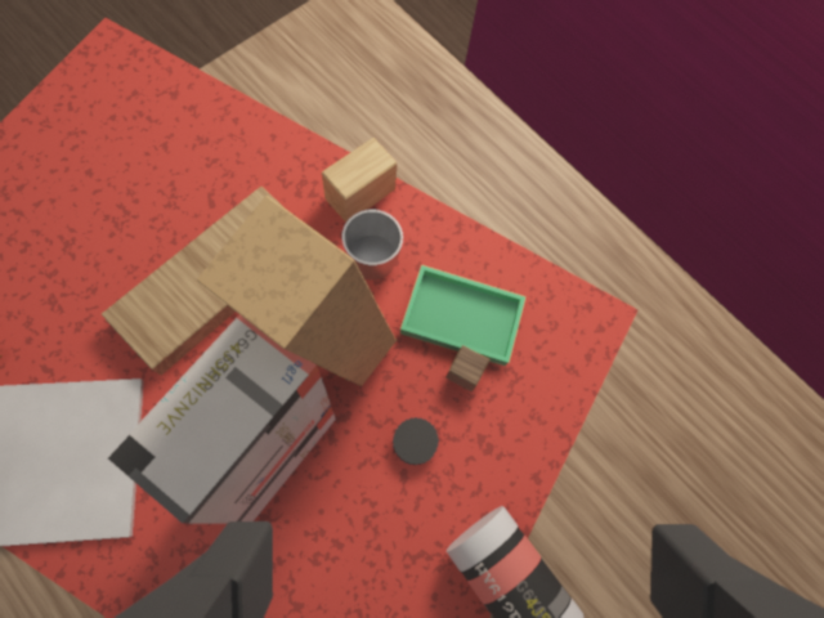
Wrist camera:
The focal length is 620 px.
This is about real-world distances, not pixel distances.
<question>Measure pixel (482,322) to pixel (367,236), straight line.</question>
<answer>about 0.117 meters</answer>
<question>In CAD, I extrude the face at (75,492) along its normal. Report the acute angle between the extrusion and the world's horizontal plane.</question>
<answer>about 90 deg</answer>
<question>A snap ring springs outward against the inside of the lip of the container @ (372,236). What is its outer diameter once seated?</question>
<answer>about 0.043 meters</answer>
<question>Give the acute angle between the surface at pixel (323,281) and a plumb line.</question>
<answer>about 80 deg</answer>
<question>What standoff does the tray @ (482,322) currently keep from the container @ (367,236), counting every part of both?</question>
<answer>about 0.019 meters</answer>
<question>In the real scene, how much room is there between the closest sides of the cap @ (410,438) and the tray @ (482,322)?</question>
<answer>about 0.060 meters</answer>
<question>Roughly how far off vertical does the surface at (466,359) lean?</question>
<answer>about 90 deg</answer>
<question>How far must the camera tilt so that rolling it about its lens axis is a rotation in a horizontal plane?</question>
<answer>about 19 deg</answer>
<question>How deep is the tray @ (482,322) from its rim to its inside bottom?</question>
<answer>about 0.009 meters</answer>
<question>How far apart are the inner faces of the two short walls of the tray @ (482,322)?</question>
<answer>about 0.079 meters</answer>
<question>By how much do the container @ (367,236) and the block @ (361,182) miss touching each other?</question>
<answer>about 0.014 meters</answer>
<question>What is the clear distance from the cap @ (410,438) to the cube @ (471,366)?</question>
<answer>about 0.037 meters</answer>
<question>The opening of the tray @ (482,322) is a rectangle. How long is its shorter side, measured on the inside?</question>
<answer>about 0.049 meters</answer>
